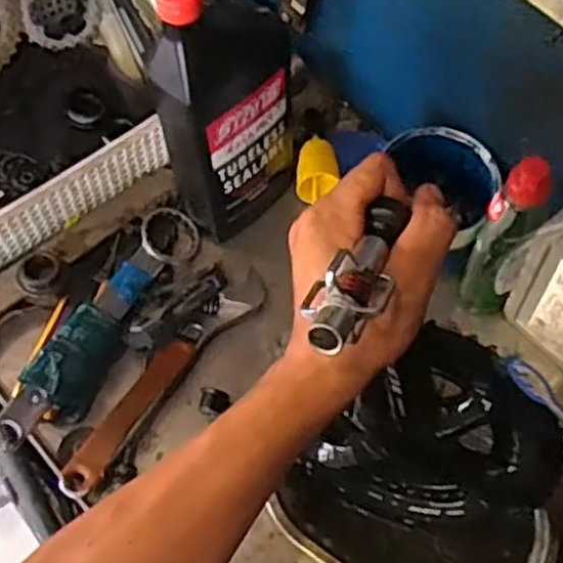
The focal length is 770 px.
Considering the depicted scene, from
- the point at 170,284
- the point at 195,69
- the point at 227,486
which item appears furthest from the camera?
the point at 170,284

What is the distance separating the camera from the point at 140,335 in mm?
621

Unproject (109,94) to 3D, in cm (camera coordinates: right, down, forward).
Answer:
(-16.6, -17.9, 75.8)

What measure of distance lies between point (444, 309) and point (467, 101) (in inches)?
6.92

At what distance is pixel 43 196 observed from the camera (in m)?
0.654

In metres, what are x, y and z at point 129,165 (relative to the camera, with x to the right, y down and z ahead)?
(-0.136, -0.103, 0.701)

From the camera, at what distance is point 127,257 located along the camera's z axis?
0.686 m

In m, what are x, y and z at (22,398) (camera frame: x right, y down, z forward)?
(-0.196, 0.089, 0.584)

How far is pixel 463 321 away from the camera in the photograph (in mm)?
678

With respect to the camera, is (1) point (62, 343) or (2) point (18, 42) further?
(2) point (18, 42)

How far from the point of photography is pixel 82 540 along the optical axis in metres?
0.352

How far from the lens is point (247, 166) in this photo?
65.1 cm

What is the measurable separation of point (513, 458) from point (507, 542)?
0.356 feet

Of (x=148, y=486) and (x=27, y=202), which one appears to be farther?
(x=27, y=202)

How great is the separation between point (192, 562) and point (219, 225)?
1.226 feet

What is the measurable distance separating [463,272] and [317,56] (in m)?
0.271

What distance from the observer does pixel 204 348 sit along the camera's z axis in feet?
2.157

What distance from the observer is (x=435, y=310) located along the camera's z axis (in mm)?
679

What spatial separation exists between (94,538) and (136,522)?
20 millimetres

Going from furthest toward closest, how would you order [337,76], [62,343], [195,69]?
[337,76], [62,343], [195,69]

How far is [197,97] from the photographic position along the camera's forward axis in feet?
1.818

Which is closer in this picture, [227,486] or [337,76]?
[227,486]

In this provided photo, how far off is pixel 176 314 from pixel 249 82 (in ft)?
0.631
